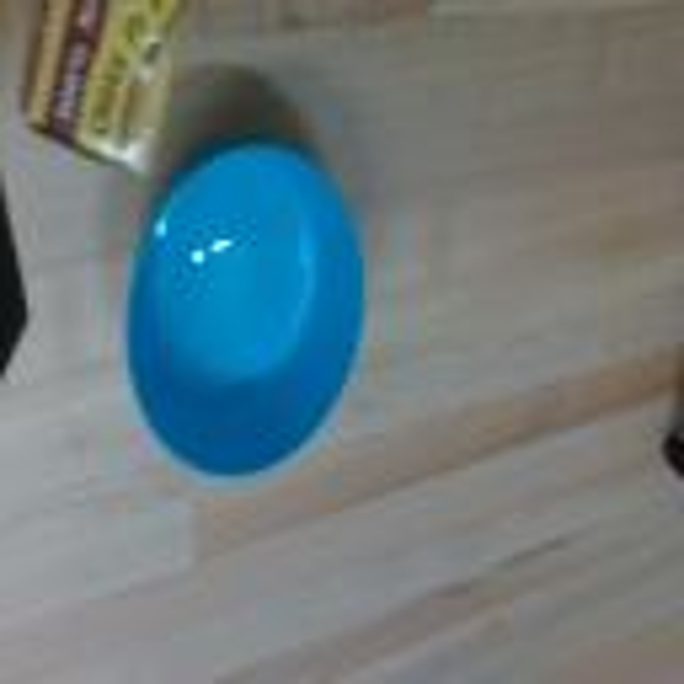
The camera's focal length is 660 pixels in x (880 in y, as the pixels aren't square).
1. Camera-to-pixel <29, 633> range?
42.9 cm
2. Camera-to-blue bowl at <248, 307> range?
42.2 cm
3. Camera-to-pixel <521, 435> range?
51.1 cm
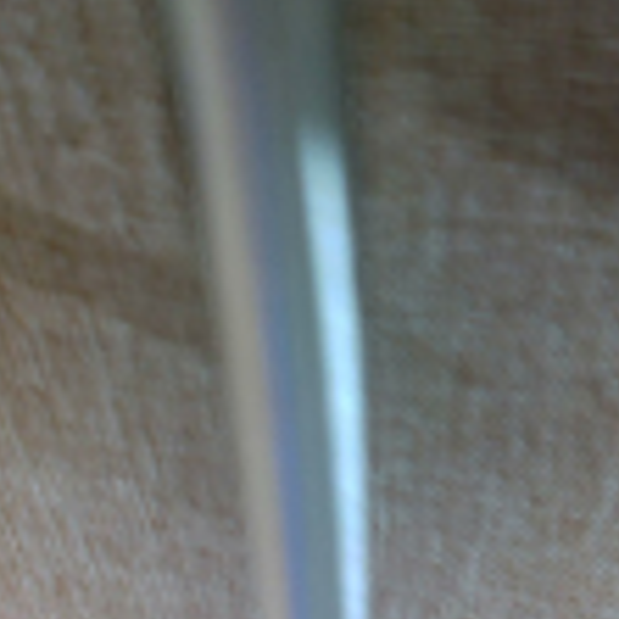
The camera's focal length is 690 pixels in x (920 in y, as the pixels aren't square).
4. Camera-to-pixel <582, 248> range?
8.6 cm
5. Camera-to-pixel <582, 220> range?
8.4 cm
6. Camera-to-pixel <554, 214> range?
8.5 cm
